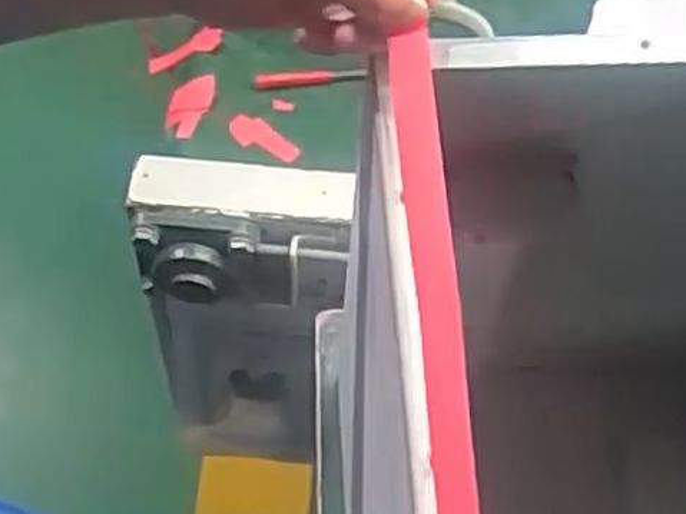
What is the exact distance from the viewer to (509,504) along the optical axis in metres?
0.66

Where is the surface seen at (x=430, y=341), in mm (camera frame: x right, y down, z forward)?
(25, 24, 290)

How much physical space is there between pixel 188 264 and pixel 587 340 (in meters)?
0.28

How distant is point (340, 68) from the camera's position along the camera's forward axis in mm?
780

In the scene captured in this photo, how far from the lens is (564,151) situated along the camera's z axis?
456 mm

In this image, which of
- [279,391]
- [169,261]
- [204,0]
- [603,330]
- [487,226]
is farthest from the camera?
[279,391]

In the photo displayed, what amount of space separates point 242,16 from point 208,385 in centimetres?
57.4

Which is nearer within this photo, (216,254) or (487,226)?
(487,226)

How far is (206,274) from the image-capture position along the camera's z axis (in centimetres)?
72.2

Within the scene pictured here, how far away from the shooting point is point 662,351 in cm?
62.5

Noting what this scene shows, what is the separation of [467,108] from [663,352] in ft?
0.91

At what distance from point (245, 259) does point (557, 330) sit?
219 mm

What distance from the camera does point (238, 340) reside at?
854 mm

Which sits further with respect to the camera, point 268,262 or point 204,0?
point 268,262

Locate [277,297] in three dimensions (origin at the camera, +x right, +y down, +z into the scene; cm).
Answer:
(-5.1, 3.1, 76.9)

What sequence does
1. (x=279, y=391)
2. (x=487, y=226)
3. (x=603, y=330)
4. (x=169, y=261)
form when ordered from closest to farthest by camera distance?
(x=487, y=226), (x=603, y=330), (x=169, y=261), (x=279, y=391)

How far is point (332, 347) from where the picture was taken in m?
0.67

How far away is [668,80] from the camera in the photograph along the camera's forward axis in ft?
1.33

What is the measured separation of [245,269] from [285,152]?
9.4 cm

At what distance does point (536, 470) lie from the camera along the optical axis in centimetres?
65.8

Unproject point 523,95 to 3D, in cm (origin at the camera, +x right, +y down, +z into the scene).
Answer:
(7.3, -6.5, 41.1)

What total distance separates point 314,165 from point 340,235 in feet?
0.21

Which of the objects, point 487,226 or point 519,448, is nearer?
point 487,226
